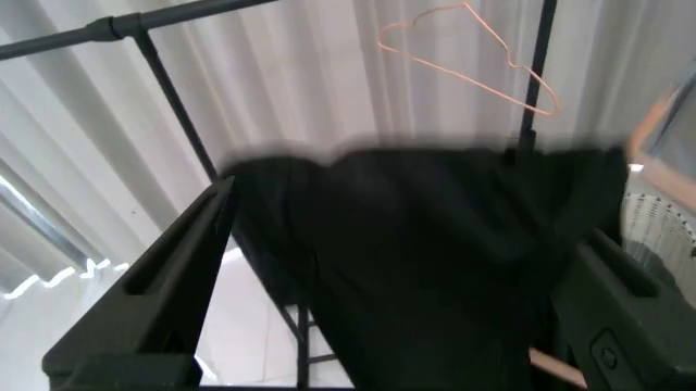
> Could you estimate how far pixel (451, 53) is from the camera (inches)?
46.2 in
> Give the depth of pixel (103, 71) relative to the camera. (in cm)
110.3 cm
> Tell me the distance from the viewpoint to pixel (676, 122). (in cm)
143.2 cm
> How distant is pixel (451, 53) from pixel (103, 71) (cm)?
112.7 cm
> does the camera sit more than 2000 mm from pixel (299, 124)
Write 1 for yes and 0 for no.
0
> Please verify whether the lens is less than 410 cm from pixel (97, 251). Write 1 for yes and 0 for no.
1
